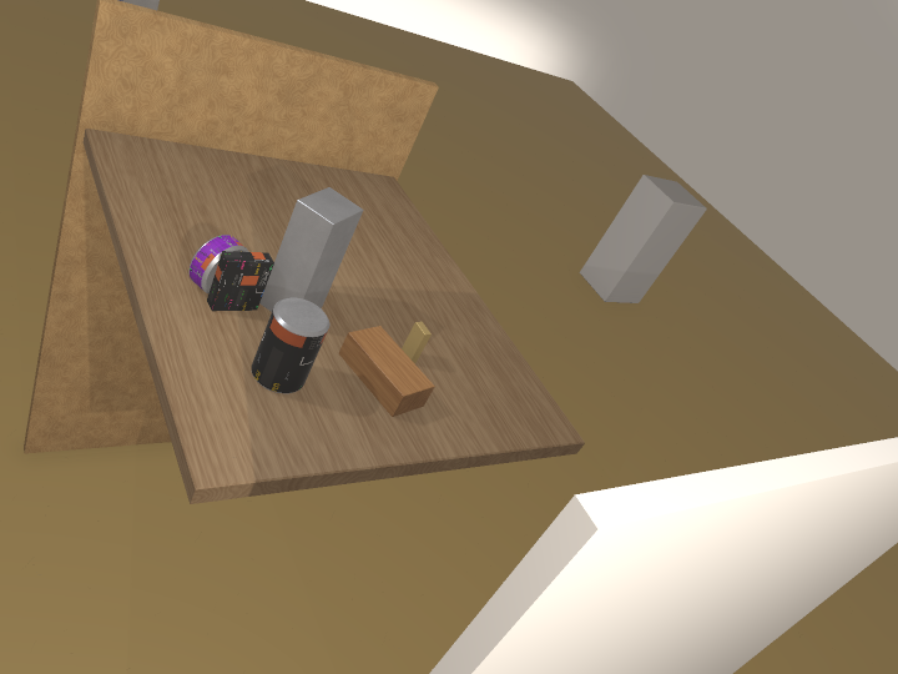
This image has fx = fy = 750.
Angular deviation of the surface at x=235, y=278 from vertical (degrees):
0 deg
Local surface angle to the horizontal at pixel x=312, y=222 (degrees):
90 deg
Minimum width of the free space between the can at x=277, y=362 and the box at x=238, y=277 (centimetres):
10cm
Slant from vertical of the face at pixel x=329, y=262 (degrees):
0 deg
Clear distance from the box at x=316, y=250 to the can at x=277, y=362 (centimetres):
8cm
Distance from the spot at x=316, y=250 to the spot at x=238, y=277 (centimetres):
11cm
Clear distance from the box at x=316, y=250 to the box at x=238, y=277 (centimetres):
1cm
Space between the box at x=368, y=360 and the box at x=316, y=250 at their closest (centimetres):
8cm
